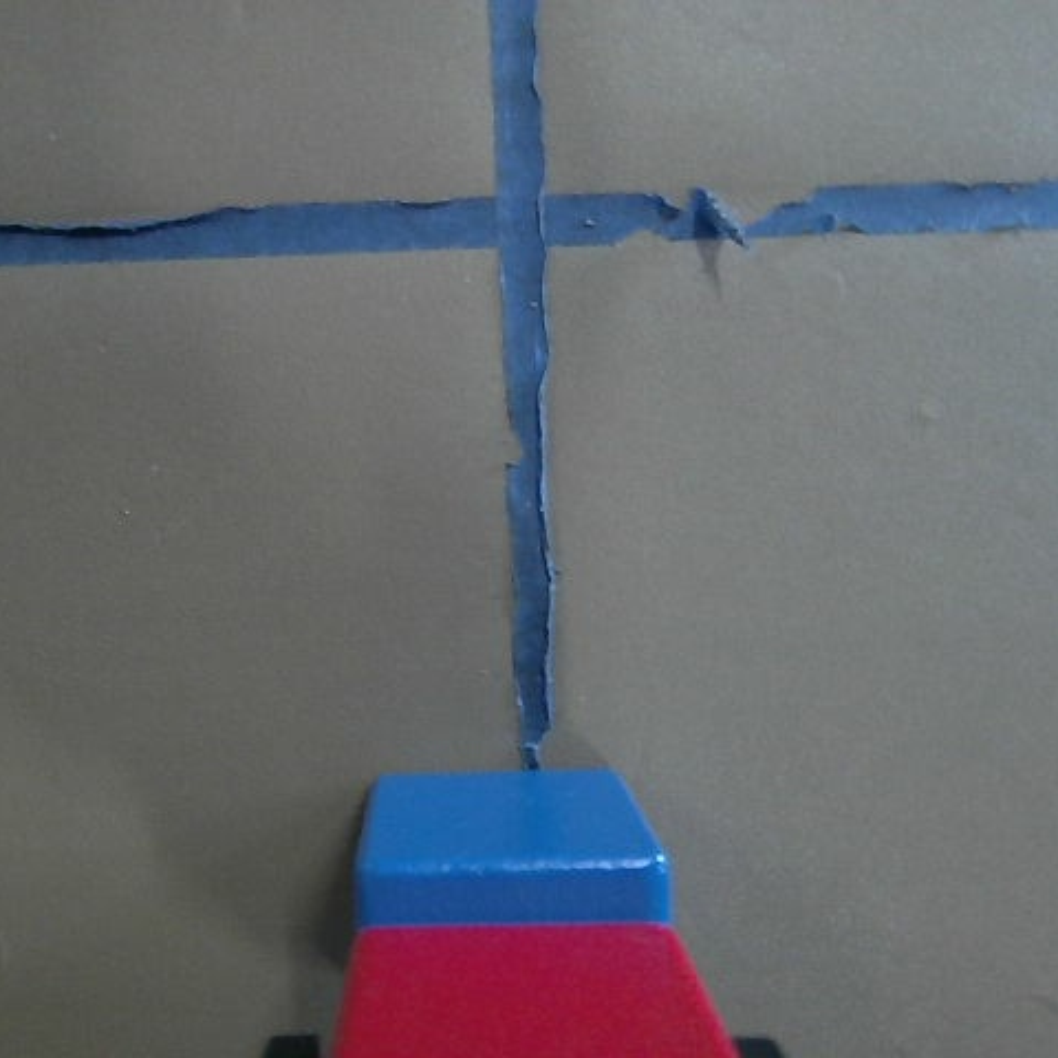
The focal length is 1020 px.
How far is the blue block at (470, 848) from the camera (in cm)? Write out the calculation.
Physical size ≈ 4.8 cm
Edge pixels: (359, 850), (659, 845)
Size in the image = √((659 - 359)² + (850 - 845)²) = 300 px
Distance = focal length × physical size / size in the image = 1020 × 4.8 / 300 = 16.3 cm
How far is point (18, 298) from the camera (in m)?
0.20
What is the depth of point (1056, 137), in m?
0.20
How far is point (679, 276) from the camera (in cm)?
20.3
